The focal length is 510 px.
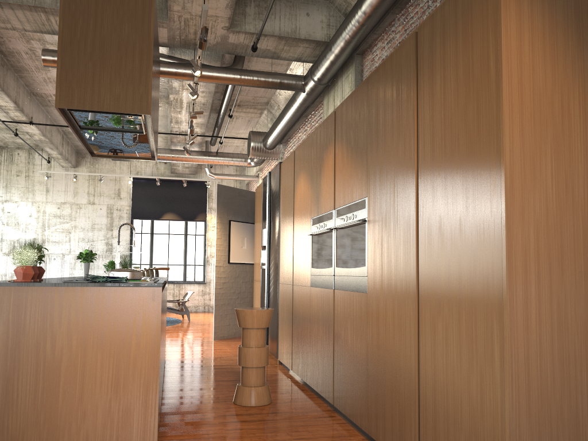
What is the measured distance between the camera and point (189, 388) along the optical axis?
232 inches

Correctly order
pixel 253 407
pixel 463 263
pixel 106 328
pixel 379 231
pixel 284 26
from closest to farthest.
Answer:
pixel 463 263 < pixel 106 328 < pixel 379 231 < pixel 253 407 < pixel 284 26

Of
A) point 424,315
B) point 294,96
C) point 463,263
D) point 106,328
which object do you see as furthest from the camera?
point 294,96

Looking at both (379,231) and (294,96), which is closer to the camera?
(379,231)

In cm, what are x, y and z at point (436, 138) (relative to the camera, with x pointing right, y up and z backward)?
(87, 60, -313)

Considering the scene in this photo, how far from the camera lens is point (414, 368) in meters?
3.32

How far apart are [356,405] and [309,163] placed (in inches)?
115

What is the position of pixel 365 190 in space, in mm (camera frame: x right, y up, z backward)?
(598, 390, -4261)

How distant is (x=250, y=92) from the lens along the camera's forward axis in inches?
436

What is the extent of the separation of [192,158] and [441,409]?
11286 mm

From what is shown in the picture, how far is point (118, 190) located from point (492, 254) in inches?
627

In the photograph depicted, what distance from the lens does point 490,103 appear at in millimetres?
2598

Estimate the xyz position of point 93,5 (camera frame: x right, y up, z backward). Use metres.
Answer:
(-1.47, 1.70, -3.74)

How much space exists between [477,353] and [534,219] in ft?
2.44

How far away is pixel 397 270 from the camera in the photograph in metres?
3.61

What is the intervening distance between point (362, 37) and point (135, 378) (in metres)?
4.68

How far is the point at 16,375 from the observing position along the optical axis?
11.2 ft

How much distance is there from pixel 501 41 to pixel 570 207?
0.89m

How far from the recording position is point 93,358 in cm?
353

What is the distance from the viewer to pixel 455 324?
9.39 ft

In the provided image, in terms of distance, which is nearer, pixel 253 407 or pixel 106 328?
pixel 106 328

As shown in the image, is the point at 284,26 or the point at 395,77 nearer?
the point at 395,77

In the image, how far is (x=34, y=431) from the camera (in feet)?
11.2
